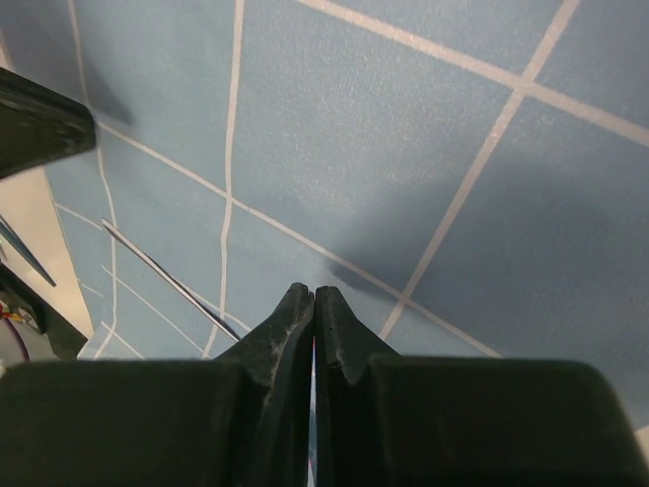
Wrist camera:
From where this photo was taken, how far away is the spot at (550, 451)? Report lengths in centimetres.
The depth is 2.9 cm.
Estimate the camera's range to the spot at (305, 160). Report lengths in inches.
Depth: 5.5 in.
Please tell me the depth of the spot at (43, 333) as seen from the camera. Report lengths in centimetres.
The depth is 46.3 cm.
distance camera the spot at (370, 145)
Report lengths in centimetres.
About 12.3 cm.
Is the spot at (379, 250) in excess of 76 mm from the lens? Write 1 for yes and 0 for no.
1
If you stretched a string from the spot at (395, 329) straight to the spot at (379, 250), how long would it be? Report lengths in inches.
Estimated: 1.5 in.
